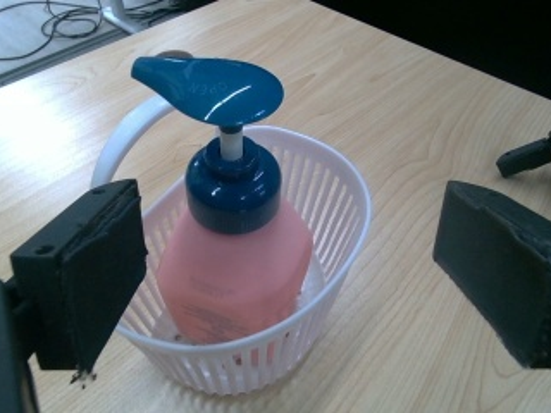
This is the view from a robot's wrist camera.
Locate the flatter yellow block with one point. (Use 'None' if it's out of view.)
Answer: None
Locate the white slatted basket and estimate the distance from the camera (cm). (Use 'None' if it's out of view.)
Answer: (333,224), 22.8 centimeters
